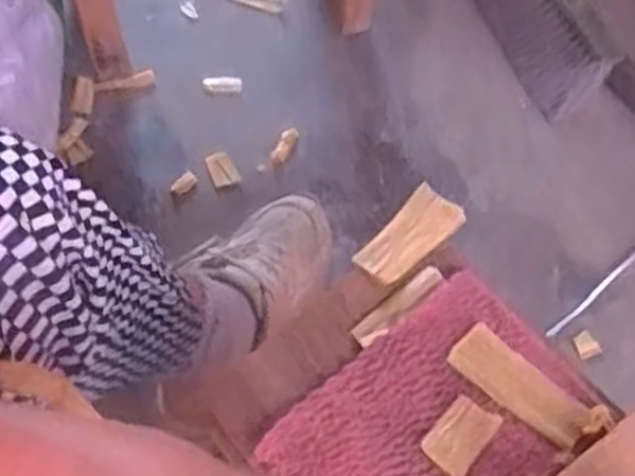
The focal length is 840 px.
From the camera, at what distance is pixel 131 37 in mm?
979

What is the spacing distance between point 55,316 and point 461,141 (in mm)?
586

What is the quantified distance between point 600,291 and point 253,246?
0.34 metres

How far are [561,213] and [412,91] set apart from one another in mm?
215

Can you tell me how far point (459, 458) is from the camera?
396 millimetres

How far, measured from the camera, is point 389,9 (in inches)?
40.15

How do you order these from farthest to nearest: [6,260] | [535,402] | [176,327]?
[176,327], [535,402], [6,260]

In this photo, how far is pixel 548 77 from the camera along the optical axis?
90.6cm

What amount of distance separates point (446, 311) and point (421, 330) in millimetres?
17

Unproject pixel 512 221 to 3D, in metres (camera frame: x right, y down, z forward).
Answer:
(0.193, -0.017, 0.845)

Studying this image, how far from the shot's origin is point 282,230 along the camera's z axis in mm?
772

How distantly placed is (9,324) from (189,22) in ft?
2.34

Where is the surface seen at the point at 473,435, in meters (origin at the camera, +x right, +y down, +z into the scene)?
(0.073, 0.093, 0.400)

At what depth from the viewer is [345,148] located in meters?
0.95

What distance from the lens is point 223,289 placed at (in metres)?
0.66

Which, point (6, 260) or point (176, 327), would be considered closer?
point (6, 260)

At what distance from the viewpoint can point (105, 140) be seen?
902mm

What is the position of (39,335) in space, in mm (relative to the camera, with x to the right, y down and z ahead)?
(-126, 44, 380)

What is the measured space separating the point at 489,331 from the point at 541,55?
55.8cm

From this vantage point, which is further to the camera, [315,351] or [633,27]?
[633,27]

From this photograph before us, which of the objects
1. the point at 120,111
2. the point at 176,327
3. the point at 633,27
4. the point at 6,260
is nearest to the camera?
the point at 6,260

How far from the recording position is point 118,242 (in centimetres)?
46.1

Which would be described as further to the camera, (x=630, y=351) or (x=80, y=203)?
(x=630, y=351)
